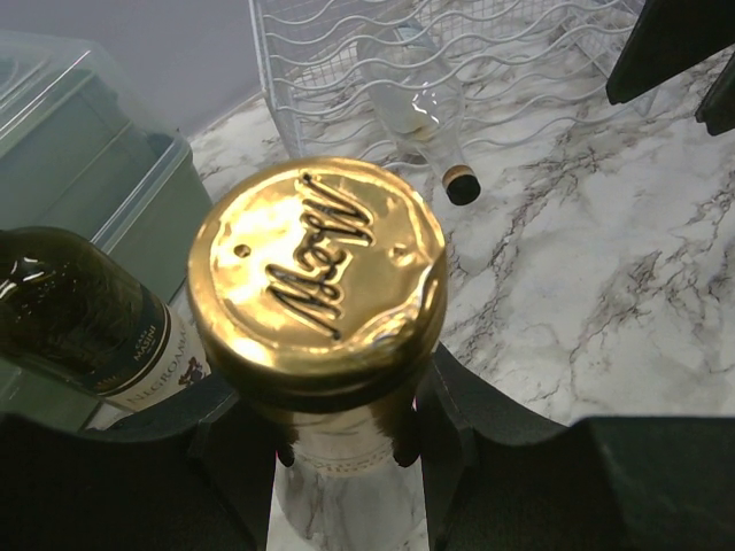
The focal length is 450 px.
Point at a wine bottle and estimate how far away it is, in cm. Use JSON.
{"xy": [80, 324], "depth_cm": 23.2}
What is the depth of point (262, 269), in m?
0.076
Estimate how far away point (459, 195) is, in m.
0.390
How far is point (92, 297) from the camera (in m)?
0.234
